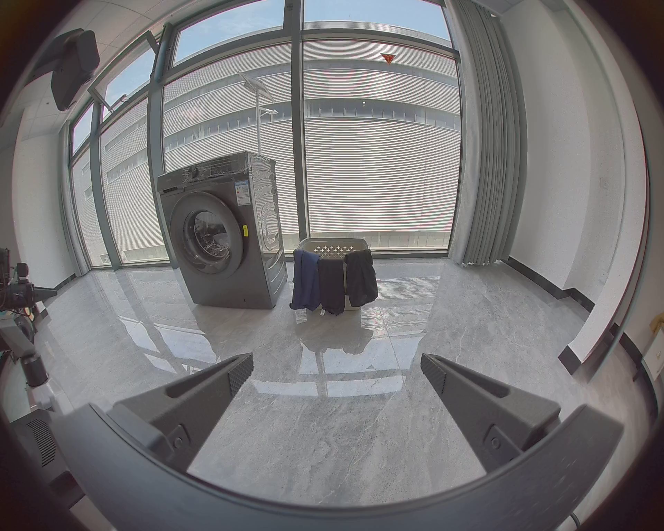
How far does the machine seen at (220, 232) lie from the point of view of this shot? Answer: Roughly 0.876 m.
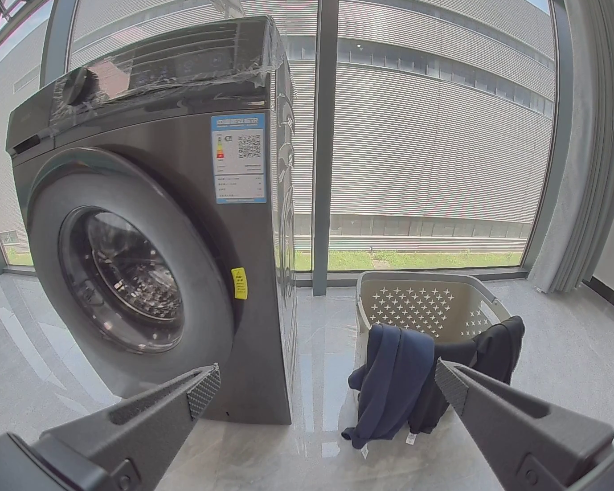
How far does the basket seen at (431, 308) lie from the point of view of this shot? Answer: Roughly 0.638 m.
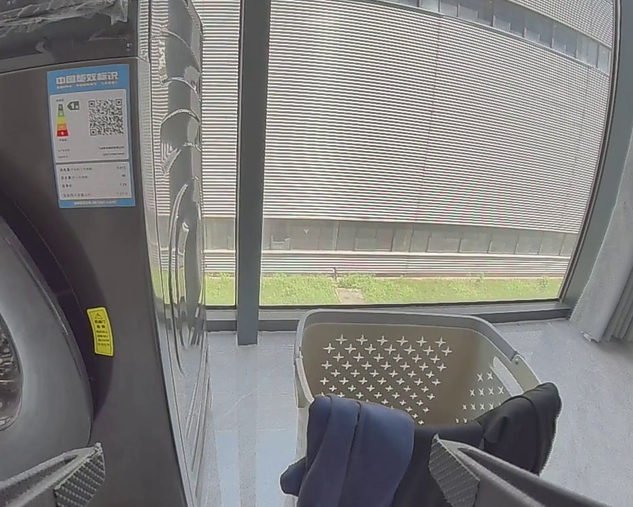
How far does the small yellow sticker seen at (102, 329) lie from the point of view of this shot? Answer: Roughly 0.281 m.
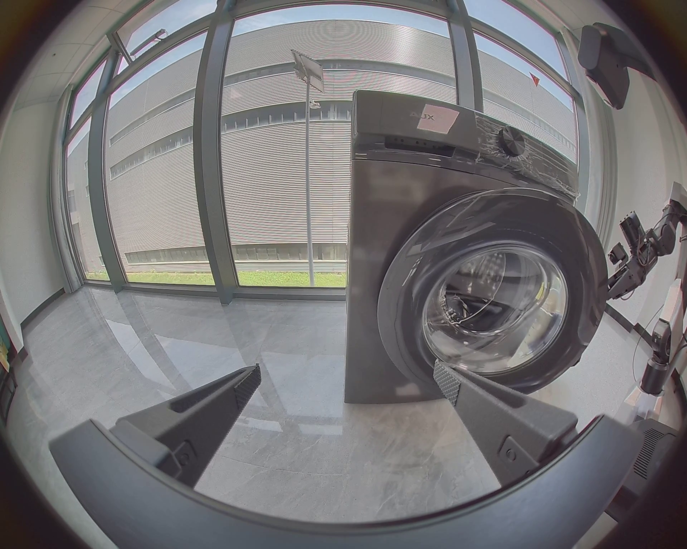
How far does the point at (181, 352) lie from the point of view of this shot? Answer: Roughly 0.696 m.
